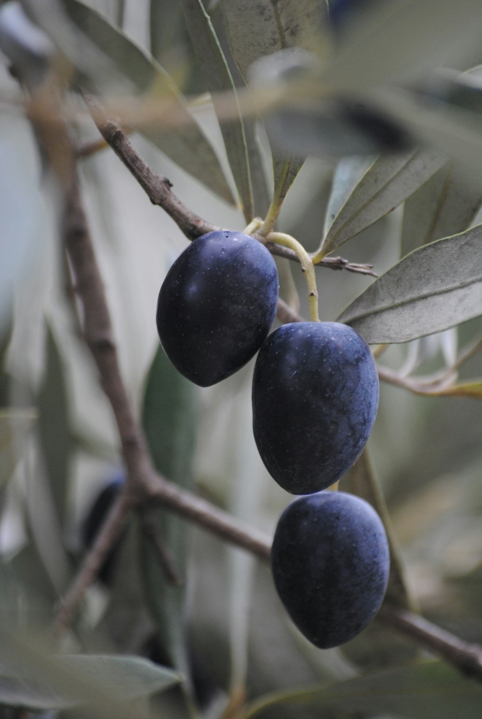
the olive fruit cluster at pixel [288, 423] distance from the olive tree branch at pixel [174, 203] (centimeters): 3.3
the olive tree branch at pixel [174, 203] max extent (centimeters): 4.5
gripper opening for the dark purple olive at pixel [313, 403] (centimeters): 1.6
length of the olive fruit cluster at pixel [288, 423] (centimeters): 5.3
